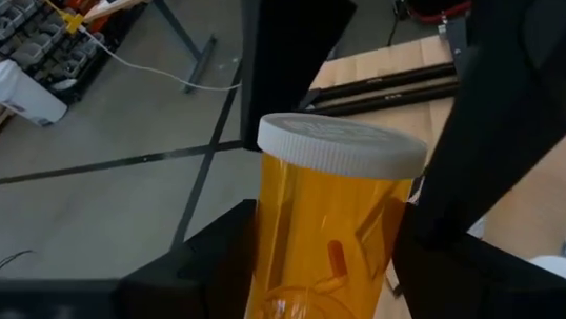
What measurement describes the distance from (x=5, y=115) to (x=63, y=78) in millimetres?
968

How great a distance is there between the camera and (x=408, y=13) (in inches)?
87.52

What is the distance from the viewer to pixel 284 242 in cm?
8.6

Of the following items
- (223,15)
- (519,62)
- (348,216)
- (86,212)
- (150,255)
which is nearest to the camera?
(519,62)

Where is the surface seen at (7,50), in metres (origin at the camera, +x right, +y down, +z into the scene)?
(-2.687, -1.070, 3.397)

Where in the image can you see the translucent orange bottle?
(331, 234)

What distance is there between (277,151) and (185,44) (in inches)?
121.97

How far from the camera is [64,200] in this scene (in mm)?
2571

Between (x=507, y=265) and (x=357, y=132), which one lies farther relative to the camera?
(x=357, y=132)

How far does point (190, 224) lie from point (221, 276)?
191.4 centimetres

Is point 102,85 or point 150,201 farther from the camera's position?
point 102,85

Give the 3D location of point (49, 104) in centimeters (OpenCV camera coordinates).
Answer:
(-236.2, -55.5, 351.4)

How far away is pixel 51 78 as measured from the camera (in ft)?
12.069

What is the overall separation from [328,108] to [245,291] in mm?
624

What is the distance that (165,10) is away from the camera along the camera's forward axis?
2.645 m

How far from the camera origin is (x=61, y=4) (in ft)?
12.360

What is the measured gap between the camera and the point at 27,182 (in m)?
2.992

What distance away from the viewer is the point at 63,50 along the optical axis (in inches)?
149.52
